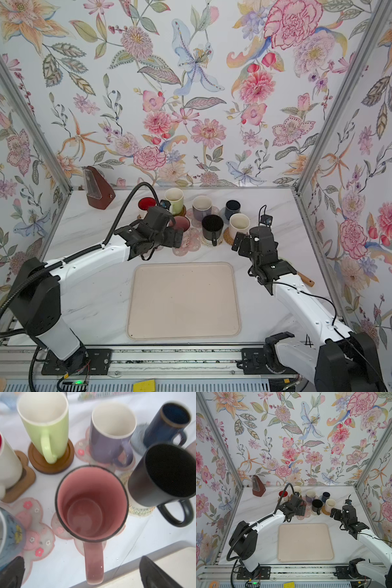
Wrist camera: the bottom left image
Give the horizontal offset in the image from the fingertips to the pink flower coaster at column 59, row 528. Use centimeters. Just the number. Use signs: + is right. -4.4
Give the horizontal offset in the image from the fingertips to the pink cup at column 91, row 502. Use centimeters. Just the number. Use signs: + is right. 2.2
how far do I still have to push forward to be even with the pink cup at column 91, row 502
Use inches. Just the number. 6.2
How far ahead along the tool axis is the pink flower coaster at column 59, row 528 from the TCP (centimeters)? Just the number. 12.6
